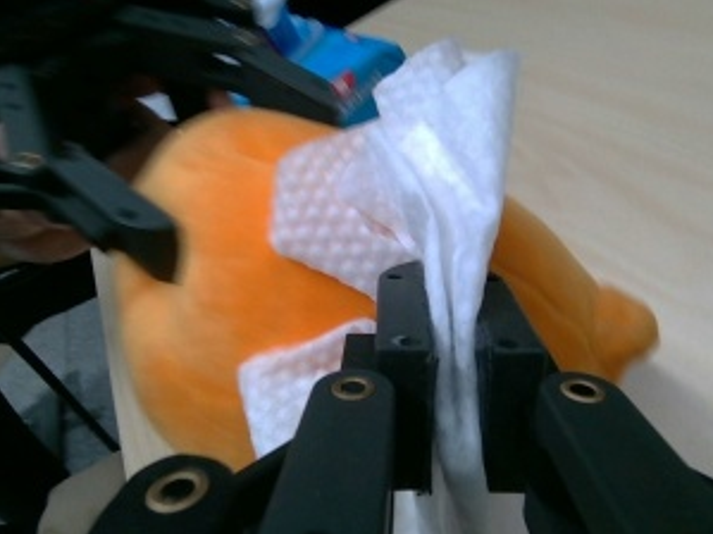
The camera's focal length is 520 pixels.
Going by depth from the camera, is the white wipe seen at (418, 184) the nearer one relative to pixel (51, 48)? yes
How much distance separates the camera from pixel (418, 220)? approx. 9.8 cm
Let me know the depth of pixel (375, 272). approx. 10.6 cm
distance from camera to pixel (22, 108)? approx. 15.3 cm
